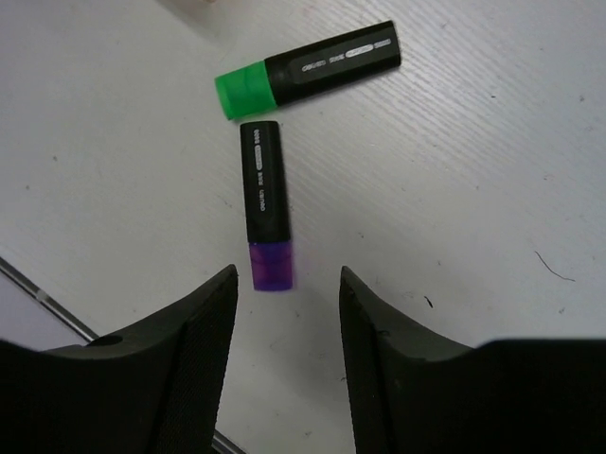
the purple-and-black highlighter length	4.1 inches
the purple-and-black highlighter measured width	1.0 inches
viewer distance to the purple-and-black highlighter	8.8 inches
